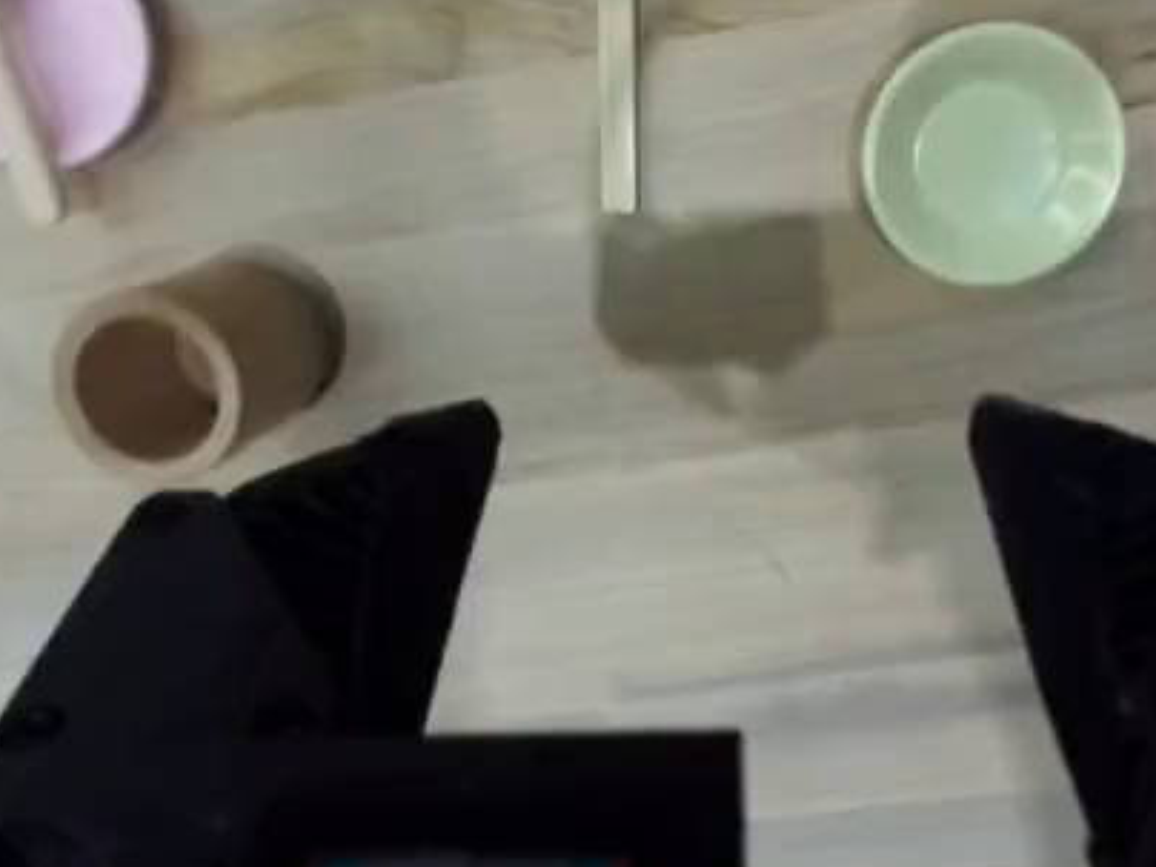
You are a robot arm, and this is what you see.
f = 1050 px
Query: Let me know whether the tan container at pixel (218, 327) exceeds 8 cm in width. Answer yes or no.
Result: No
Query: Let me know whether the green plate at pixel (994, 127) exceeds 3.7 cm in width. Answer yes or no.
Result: Yes
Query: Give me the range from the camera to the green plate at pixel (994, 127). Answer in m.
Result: 0.322 m
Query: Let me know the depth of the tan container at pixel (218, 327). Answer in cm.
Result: 30.3 cm
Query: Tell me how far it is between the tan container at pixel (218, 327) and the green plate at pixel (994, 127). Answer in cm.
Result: 23.8 cm
